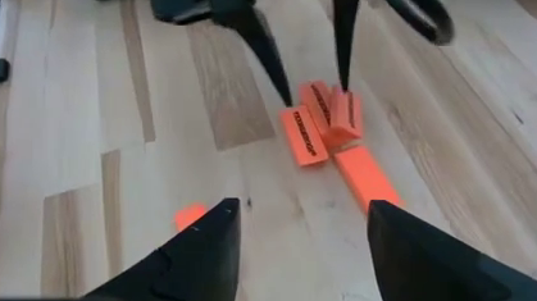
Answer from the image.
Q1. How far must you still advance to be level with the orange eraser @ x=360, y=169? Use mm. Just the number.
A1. 167

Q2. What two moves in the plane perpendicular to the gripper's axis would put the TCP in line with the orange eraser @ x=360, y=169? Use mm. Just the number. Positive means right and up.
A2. [54, -60]

